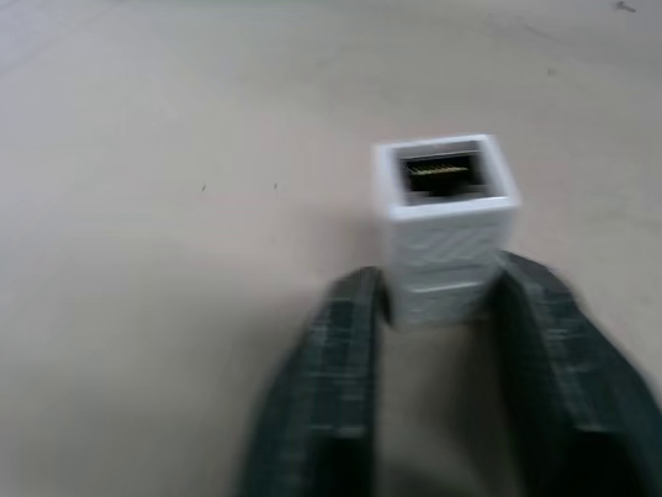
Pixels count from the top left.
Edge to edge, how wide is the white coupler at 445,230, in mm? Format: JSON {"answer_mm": 22}
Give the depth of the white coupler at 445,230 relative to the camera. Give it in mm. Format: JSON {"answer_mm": 85}
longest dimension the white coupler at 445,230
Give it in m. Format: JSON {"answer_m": 0.04}
